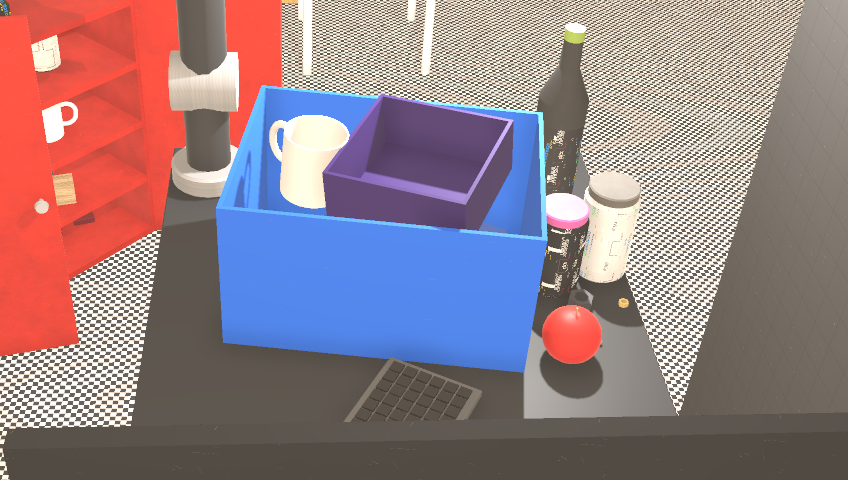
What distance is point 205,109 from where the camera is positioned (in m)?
1.643

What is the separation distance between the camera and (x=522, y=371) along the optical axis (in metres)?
1.457

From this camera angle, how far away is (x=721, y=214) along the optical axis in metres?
3.064

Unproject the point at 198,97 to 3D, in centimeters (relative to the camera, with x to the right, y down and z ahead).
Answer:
(-33.0, -20.9, 161.8)

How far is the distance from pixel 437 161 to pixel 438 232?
8.62 inches

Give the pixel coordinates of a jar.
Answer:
(563, 244)

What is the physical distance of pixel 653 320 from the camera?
8.813 feet

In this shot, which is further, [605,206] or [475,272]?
[605,206]

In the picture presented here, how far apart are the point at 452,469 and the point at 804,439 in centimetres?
27.7

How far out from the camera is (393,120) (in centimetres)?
153.1

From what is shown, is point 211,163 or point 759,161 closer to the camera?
point 211,163

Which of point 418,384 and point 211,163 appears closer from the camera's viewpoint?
point 418,384

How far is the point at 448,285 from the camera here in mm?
1377

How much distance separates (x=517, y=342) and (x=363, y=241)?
0.248 metres

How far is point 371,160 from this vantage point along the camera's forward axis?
4.999 feet

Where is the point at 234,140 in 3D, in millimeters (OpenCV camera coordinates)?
(-450, -237, 2629)

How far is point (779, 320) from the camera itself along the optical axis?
73.46 inches

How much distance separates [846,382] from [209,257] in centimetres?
95.6

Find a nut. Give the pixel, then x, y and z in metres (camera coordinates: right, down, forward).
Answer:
[581, 298], at (0.225, 0.084, 1.579)
